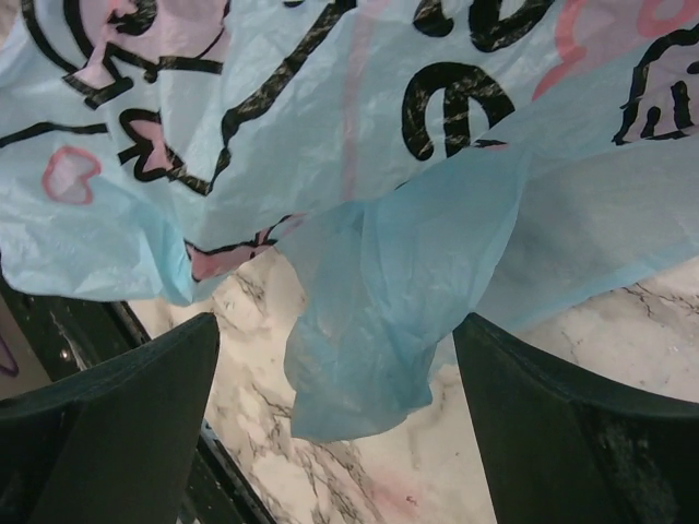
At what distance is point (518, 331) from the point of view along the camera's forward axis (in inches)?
8.27

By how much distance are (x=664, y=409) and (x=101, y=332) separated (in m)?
0.422

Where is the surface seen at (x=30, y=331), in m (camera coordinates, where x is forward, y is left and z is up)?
(0.436, 0.332, -0.069)

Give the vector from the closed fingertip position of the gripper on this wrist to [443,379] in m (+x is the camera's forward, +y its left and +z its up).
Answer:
(0.082, -0.055, -0.042)

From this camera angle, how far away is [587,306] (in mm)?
194

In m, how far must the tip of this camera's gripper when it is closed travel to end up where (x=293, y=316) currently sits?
0.131

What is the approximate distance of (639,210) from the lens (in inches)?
7.13

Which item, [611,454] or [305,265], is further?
[305,265]

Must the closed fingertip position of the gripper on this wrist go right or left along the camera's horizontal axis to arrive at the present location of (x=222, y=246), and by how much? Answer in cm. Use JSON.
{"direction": "left", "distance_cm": 3.0}

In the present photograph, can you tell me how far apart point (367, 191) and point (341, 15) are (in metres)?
0.039

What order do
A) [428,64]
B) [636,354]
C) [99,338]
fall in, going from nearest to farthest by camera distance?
[428,64] → [636,354] → [99,338]

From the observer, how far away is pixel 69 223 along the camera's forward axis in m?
0.143

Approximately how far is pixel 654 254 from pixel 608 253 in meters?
0.017

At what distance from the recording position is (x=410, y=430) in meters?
0.244

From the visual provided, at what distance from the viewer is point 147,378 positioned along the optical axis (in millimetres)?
97

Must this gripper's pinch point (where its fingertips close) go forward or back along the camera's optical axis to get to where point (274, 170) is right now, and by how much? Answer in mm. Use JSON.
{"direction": "back", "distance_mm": 49}

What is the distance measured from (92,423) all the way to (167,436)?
33 mm

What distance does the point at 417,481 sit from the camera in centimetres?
24.5

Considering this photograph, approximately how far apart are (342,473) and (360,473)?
0.014 metres

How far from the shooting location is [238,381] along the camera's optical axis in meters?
0.305

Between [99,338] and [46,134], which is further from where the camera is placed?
[99,338]

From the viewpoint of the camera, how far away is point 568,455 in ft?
0.235

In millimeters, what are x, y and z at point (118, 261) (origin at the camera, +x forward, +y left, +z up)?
(151, 83, 1)

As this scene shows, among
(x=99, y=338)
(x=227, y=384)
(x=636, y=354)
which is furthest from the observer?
(x=99, y=338)

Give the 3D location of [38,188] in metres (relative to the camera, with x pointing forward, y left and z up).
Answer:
(0.136, 0.101, 0.024)

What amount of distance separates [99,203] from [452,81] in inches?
4.71

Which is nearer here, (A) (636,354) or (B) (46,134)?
(B) (46,134)
